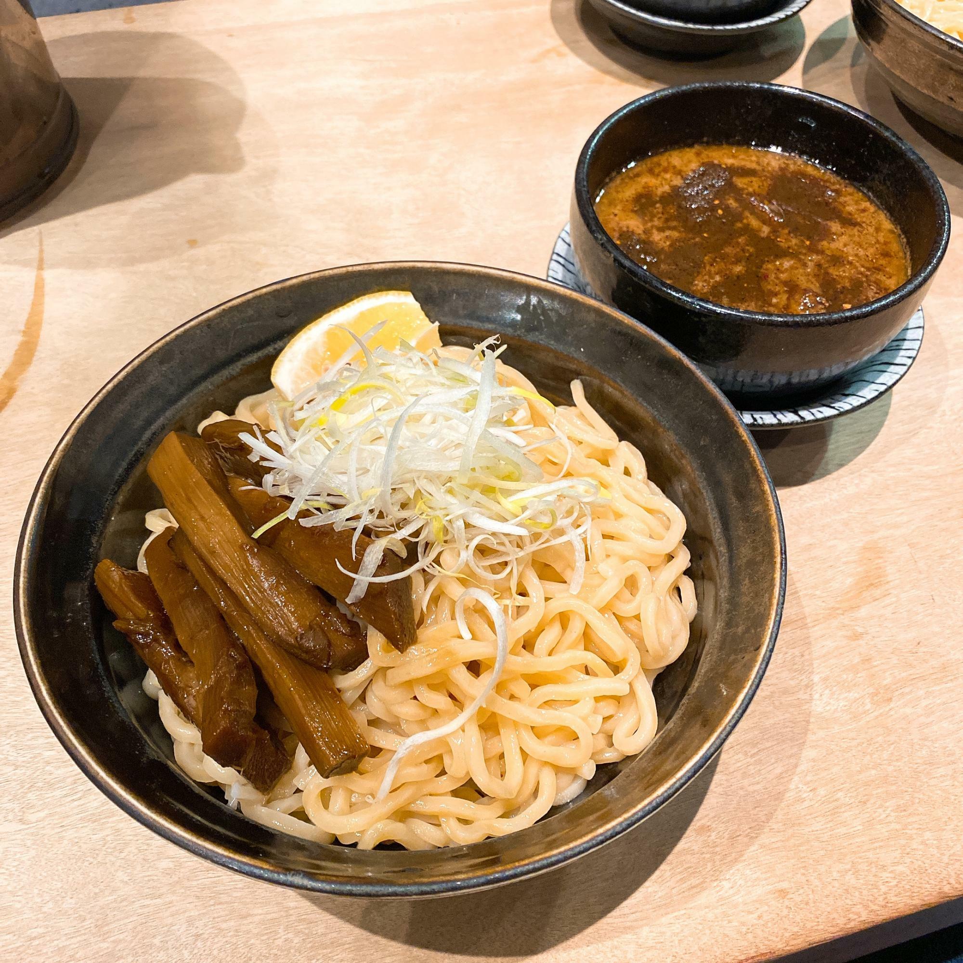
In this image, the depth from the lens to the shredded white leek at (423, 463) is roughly 32.1 cm.
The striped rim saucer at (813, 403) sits 38.3 cm from the camera.
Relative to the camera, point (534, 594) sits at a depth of 32.6 cm.
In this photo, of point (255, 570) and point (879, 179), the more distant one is point (879, 179).
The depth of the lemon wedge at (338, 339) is 35.6 cm.
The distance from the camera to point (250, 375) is 36.4 cm.
